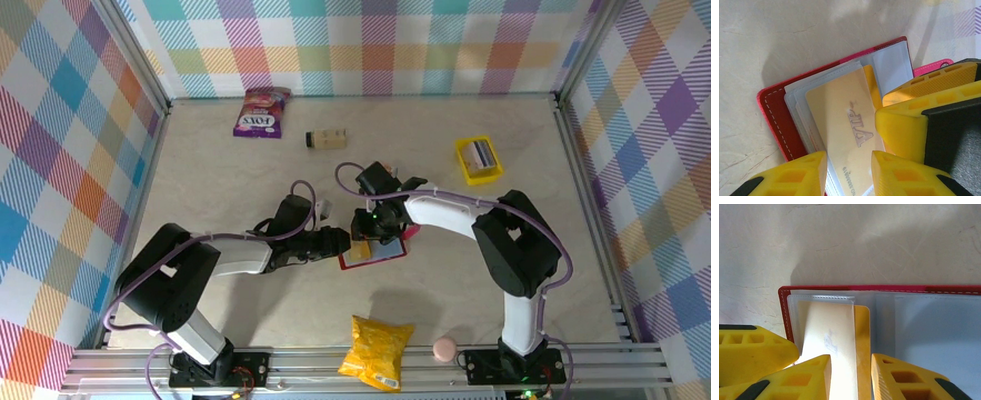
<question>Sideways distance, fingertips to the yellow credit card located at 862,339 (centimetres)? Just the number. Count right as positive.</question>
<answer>+0.7</answer>
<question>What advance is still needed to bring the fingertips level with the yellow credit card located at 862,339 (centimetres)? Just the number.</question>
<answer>0.7</answer>
